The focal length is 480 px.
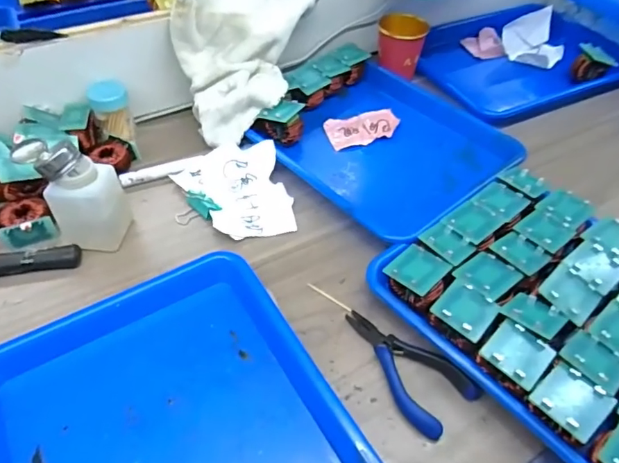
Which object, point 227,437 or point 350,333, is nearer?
point 227,437

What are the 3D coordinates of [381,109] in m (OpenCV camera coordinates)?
(0.104, -0.177, 0.689)

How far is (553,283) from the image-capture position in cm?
42.9

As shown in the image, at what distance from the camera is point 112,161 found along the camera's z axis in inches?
22.59

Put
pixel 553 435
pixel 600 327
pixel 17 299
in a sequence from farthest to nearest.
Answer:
pixel 17 299 → pixel 600 327 → pixel 553 435

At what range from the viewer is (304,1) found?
0.627m

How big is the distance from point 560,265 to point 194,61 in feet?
1.574

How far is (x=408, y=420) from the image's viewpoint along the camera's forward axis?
0.391 m

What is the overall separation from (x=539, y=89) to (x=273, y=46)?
43.6 centimetres

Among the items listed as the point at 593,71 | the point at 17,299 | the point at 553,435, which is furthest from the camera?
the point at 593,71

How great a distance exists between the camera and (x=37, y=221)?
1.640 feet

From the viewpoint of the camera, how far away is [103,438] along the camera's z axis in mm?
375

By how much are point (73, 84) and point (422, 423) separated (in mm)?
549

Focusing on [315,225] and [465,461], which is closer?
[465,461]

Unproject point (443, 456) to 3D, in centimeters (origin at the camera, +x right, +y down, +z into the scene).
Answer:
(10.6, 17.7, 37.5)

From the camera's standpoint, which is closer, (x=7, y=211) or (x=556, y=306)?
(x=556, y=306)

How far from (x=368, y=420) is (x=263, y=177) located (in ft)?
0.986

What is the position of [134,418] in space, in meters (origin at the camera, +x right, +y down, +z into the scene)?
(-0.142, 0.152, 0.387)

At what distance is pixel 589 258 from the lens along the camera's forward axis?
450 millimetres

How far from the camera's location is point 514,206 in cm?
49.1

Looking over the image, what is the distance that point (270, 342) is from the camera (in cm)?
42.3

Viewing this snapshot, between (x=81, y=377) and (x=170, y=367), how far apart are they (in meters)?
0.073

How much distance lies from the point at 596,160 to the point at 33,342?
689 millimetres
